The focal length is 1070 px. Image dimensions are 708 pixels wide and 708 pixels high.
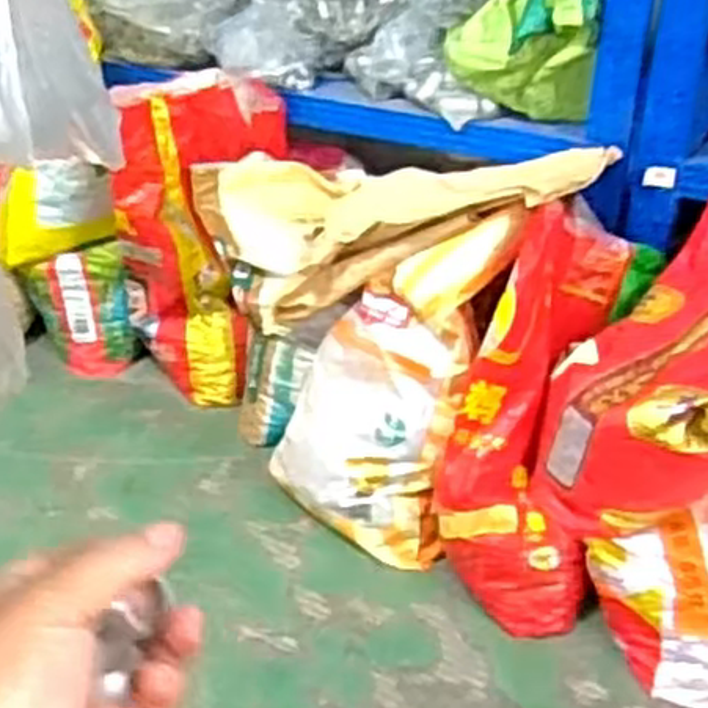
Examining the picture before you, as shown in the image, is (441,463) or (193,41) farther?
(193,41)

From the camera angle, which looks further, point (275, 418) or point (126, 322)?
point (126, 322)

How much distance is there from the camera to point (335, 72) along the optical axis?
2084 mm

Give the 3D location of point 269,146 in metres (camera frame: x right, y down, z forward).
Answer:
(-0.162, -0.393, 2.041)

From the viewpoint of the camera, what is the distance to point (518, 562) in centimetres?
158.3

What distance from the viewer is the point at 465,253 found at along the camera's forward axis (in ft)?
5.29

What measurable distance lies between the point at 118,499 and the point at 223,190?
0.62m

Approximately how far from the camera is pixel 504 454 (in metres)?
1.59

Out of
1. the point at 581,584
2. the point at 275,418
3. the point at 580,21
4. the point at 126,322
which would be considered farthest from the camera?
the point at 126,322

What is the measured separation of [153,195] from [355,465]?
0.65 meters

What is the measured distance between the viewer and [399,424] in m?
1.67

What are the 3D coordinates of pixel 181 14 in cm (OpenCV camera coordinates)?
(-34.4, -67.3, 213.2)

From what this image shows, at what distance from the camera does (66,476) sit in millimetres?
1866

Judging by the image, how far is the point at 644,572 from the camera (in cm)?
152.8

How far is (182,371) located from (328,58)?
0.67 meters

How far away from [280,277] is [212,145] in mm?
279

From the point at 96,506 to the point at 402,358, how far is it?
0.61 metres

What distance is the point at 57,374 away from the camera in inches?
88.24

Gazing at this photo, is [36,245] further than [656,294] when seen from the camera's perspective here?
Yes

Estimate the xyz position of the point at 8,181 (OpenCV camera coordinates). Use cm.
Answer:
(-69.6, -34.8, 213.3)

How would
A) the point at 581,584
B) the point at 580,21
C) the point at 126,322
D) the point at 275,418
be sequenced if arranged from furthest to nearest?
the point at 126,322 → the point at 275,418 → the point at 580,21 → the point at 581,584

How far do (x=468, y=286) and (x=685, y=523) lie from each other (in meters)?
0.46

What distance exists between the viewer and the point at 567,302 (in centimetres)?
172.6
